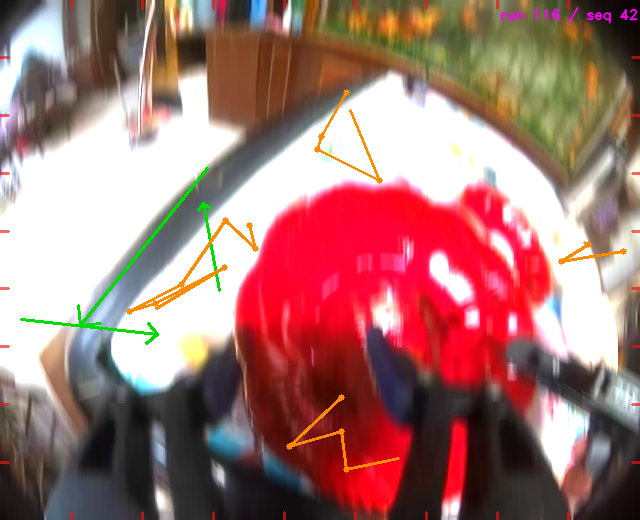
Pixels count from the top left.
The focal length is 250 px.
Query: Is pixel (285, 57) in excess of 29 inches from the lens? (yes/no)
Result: Yes
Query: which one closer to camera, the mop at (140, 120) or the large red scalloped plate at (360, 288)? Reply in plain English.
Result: Depth-wise, of the mop at (140, 120) and the large red scalloped plate at (360, 288), the nearer is the large red scalloped plate.
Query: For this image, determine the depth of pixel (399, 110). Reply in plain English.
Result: Looking through the camera, pixel (399, 110) is about 14.3 inches away.
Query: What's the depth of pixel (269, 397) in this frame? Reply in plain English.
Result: The estimated depth of pixel (269, 397) from the camera is 3.4 inches.
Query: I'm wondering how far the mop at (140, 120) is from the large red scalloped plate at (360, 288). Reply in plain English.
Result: The straight-line distance between the large red scalloped plate at (360, 288) and the mop at (140, 120) is 79.7 inches.
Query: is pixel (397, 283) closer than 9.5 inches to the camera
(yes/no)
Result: Yes
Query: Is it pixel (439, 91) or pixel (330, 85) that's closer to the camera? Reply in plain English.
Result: Depth-wise, of pixel (439, 91) and pixel (330, 85), the nearer is pixel (439, 91).
